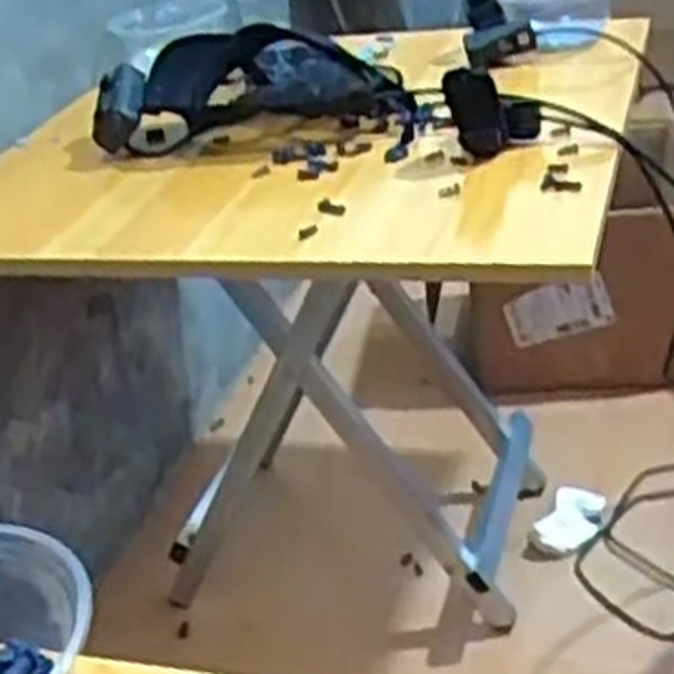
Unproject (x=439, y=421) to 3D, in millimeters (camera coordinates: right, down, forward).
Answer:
(130, 107, 1554)

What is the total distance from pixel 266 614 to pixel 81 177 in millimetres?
509

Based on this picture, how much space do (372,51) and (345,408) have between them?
0.396 metres

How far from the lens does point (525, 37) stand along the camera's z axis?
3.915ft

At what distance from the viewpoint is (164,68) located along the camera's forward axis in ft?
3.568

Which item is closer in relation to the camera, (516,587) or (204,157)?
(204,157)

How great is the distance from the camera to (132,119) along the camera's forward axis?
1.060 meters

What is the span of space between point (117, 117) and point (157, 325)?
0.455 metres

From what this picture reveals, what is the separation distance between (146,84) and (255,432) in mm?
349

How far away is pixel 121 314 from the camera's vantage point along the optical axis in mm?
1376

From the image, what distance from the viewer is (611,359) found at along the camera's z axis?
60.87 inches

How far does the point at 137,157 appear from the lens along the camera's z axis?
42.84 inches

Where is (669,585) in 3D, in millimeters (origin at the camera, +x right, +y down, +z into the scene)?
(334, 249, 1252)

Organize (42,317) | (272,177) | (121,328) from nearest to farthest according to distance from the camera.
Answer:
1. (272,177)
2. (42,317)
3. (121,328)

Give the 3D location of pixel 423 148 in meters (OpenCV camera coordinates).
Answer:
(0.073, -0.160, 1.019)

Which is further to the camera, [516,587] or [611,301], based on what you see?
[611,301]

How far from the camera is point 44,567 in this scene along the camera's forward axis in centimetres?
51.3

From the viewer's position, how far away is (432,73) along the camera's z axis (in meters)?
1.158

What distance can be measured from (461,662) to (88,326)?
1.713 feet

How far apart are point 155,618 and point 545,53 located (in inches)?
28.12

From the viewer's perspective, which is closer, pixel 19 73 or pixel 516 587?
pixel 19 73

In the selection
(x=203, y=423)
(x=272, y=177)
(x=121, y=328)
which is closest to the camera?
(x=272, y=177)

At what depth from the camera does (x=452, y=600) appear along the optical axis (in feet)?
4.095
